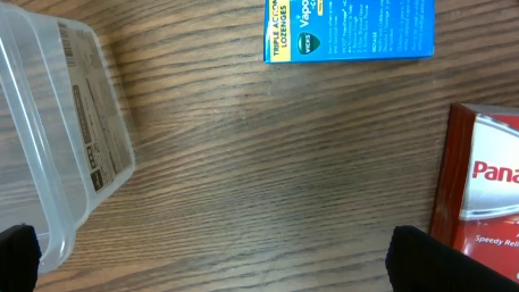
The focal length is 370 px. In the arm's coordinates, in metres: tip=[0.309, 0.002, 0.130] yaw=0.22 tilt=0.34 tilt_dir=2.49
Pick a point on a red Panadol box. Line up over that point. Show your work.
Red Panadol box: pixel (518, 206)
Spot straight below the gripper: (259, 129)
Error right in the image ≈ 0.127 m
Error up in the image ≈ -0.023 m
Image right, in the arm's axes = (cos(yaw), sin(yaw)) = (cos(0.22), sin(0.22)) = (0.976, 0.218)
Image up, in the arm's axes = (-sin(yaw), cos(yaw)) = (-0.218, 0.976)
Move = error right × image right + error up × image up = 0.127 × (0.976, 0.218) + (-0.023) × (-0.218, 0.976) = (0.129, 0.005) m
Target = tip + move = (0.309, 0.002) + (0.129, 0.005) = (0.438, 0.007) m
Distance to move = √(0.129² + 0.005²) = 0.129 m
Lined up before the move (within 0.02 m)? 0.129 ≥ 0.02, so no
